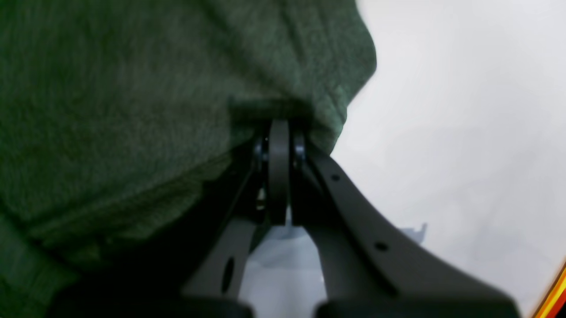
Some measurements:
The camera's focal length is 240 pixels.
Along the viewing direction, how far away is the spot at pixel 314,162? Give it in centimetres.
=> 9.0
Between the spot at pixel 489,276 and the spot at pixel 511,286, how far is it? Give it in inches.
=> 1.0
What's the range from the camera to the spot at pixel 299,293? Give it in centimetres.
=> 15.5
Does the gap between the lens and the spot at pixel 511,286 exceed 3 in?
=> yes
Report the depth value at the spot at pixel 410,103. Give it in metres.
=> 0.115
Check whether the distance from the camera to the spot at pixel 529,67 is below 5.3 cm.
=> no
